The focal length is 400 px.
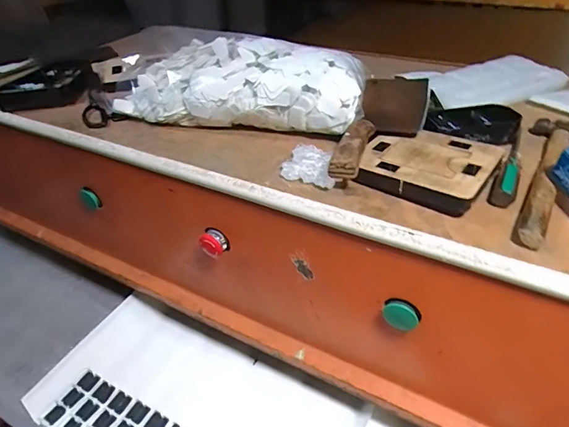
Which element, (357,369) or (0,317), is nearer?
(357,369)

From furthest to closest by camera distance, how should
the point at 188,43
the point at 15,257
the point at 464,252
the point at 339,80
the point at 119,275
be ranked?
the point at 15,257 > the point at 119,275 > the point at 188,43 > the point at 339,80 > the point at 464,252

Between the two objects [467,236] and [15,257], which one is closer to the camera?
[467,236]

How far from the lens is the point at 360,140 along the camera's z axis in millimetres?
479

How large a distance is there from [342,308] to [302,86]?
0.30 meters

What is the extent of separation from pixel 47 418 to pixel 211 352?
0.27 metres

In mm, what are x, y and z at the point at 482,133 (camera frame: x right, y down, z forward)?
(261, -105, 527)

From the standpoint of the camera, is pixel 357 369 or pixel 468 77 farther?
pixel 468 77

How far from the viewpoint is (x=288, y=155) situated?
0.53m

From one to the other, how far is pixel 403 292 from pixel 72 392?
576mm

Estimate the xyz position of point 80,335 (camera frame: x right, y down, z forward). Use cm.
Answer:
(-37.0, 22.2, 72.8)

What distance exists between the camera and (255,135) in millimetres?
593

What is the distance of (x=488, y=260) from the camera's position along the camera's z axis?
36.7cm

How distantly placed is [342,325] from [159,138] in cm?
38.1

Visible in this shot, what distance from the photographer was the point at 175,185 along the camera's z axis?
0.54 m

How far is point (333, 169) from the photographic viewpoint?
0.45m

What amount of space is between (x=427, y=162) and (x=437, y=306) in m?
0.16

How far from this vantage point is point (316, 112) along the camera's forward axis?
545 mm

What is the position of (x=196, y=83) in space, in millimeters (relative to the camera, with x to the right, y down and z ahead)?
(-128, -191, 587)

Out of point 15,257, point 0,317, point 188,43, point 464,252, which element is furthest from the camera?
point 15,257

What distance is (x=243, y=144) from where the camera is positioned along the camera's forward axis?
58.2 cm

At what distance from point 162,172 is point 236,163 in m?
0.10

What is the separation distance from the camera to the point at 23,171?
72.9 cm
